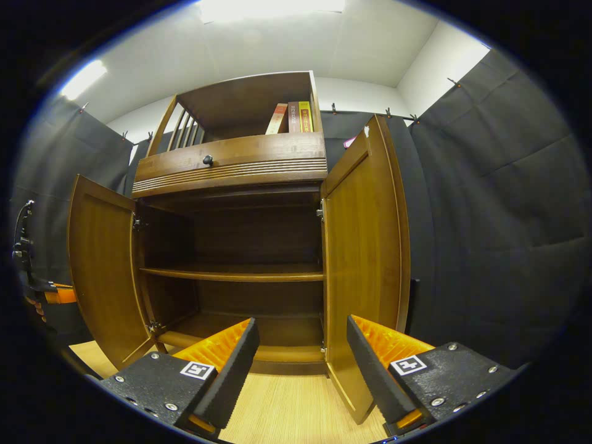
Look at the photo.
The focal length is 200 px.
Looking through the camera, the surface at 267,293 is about 80.5 centimetres away.
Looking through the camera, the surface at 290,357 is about 47.3 centimetres away.
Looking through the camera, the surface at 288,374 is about 46.5 centimetres away.
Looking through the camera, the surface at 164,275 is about 45.0 centimetres away.
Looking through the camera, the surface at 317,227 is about 80.2 centimetres away.
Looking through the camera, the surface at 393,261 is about 14.9 centimetres away.
